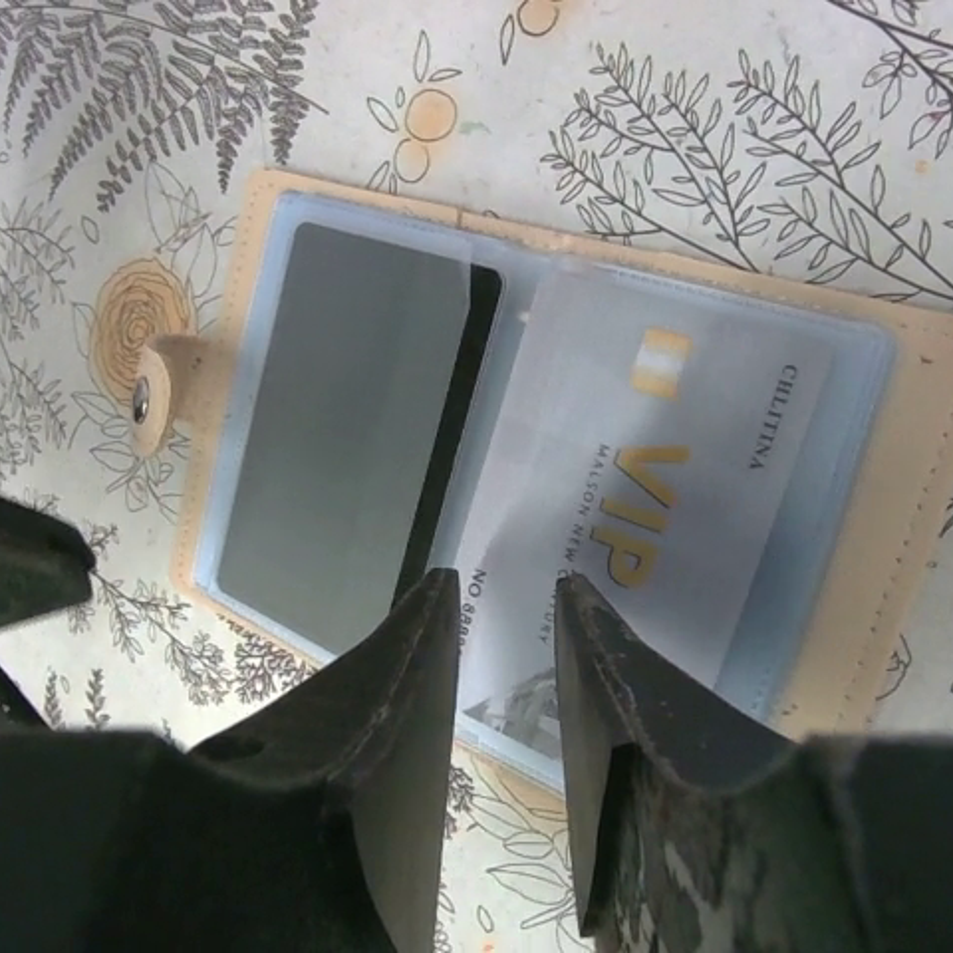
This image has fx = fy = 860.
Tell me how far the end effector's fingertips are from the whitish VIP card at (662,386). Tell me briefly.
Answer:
I'd put it at 4.5 cm.
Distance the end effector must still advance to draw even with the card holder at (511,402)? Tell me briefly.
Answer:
Estimated 3.5 cm.
